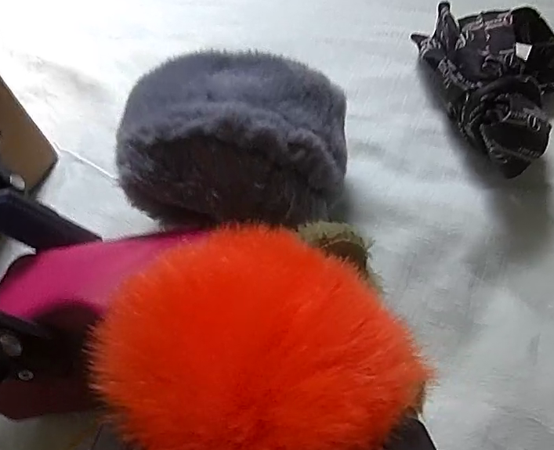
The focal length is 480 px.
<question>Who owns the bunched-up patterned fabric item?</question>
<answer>I can't tell from the photo who owns it.</answer>
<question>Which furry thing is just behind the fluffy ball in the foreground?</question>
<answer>The grey furry item is just behind it.</answer>
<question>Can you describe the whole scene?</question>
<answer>Several soft items rest on a pale, slightly wrinkled surface. A bright orange fluffy ball fills the foreground, with a grey furry item behind it and a shiny pink object to the left. A bunched-up black fabric item with light markings lies in the upper right, and dark parts show along the left edge.</answer>
<question>pixel (x=266, y=171) or pixel (x=229, y=423) nearer to camera</question>
<answer>Pixel (x=229, y=423) is closest.</answer>
<question>Guess how far the orange pompom @ (x=258, y=380) is from the lens. A rough figure will do.</question>
<answer>78 mm.</answer>
<question>Estimate how far from the lens pixel (x=278, y=67) is. A rough figure will do.</question>
<answer>I'd say 165 mm.</answer>
